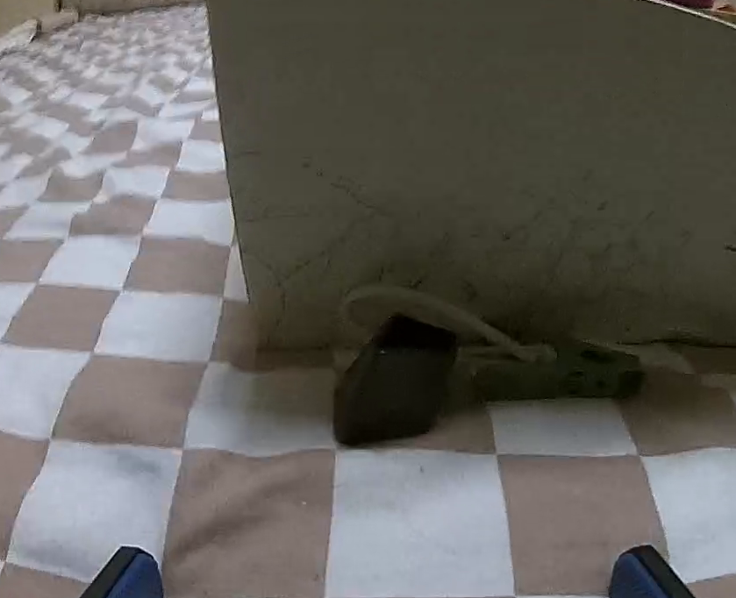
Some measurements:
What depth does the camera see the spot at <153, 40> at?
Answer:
59.9 cm.
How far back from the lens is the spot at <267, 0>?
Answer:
It's 10.7 cm away.
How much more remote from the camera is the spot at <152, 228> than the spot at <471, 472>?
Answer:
The spot at <152, 228> is 10.0 cm farther back.
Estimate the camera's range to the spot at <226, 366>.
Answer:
Maybe 15.5 cm.
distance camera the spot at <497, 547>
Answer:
Maybe 10.5 cm.
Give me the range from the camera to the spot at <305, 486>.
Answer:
11.9 cm, roughly.
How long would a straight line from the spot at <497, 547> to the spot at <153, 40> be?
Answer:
Just about 70.1 cm.
